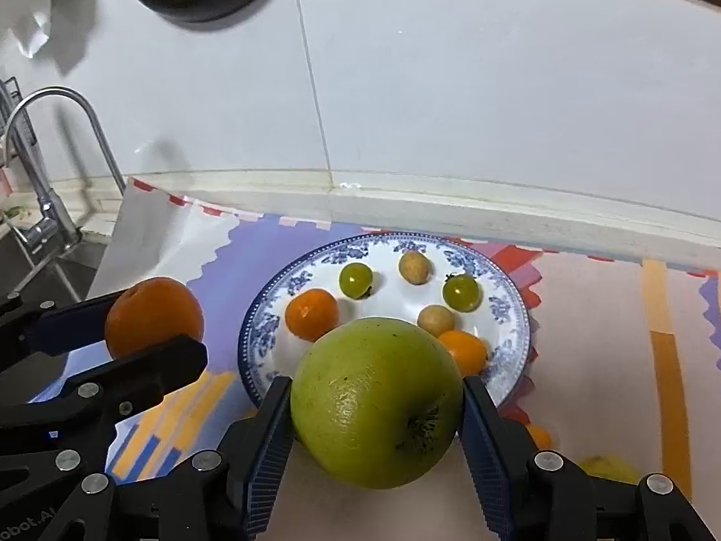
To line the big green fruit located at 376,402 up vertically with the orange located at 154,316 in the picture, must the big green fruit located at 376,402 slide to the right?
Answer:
No
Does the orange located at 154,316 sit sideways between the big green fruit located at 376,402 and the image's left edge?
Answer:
Yes
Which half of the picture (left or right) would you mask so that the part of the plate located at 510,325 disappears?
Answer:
Right
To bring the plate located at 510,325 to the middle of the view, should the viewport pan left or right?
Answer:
Right
